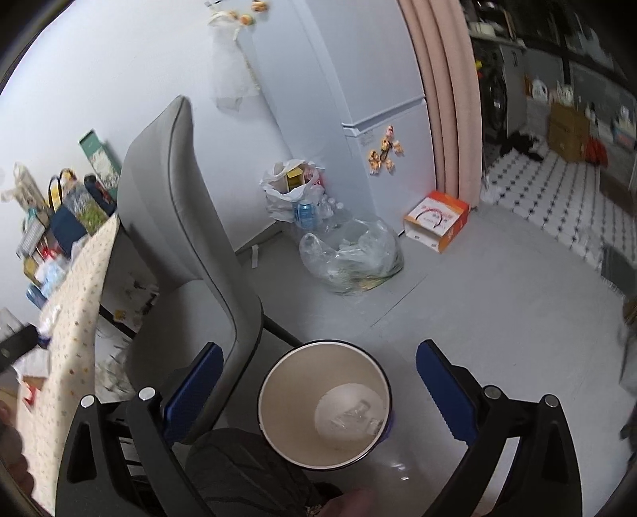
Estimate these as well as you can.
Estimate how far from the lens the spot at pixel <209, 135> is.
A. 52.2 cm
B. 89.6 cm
B.

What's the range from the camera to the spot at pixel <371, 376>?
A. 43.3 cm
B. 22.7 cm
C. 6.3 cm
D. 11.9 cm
A.

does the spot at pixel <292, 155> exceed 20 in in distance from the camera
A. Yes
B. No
A.

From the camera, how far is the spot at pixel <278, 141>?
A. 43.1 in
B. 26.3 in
A.

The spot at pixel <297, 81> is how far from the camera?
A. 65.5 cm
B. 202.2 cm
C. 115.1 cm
A.

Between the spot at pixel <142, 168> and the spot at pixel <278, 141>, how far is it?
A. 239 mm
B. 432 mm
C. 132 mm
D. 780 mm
D.

